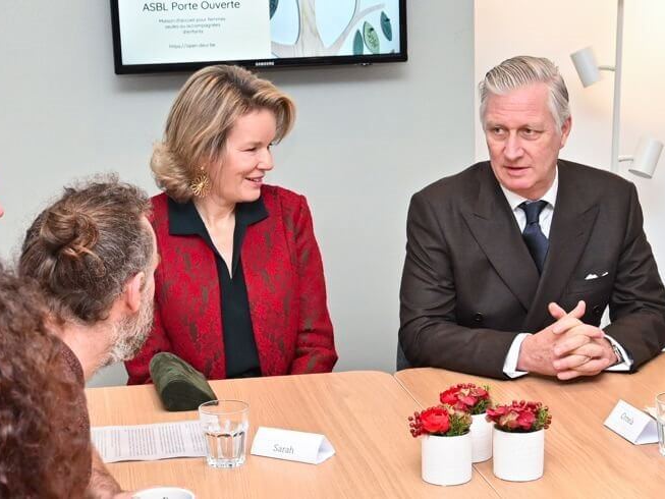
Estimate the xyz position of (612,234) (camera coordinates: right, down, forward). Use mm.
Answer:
(798, -42, 3047)

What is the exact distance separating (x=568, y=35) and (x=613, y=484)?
2.99 m

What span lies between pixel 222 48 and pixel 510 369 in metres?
1.89

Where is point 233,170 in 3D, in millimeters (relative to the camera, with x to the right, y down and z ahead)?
(-285, -227, 3098)

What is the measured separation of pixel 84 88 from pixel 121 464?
83.0 inches

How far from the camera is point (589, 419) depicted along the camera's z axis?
2.36 metres

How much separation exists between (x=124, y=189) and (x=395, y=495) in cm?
85

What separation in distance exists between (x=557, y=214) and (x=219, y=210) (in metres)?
0.98

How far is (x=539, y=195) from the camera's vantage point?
10.2 ft

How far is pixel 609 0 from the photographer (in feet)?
15.2

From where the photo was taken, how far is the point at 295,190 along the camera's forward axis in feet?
13.6

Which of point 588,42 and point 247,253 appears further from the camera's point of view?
point 588,42

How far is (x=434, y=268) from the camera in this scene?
3027mm

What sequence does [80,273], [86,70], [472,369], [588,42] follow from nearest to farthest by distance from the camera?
1. [80,273]
2. [472,369]
3. [86,70]
4. [588,42]

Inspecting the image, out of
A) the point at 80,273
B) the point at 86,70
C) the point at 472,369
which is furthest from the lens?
the point at 86,70

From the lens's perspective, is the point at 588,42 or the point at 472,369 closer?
the point at 472,369

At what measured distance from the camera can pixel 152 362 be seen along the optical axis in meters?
2.75

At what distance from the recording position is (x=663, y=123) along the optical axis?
478cm

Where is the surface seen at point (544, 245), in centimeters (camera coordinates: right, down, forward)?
(60, -1, 303)

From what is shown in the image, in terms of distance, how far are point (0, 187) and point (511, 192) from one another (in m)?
1.93

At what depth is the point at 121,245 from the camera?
85.6 inches

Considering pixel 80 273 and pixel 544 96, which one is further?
pixel 544 96

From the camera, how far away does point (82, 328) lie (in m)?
2.15
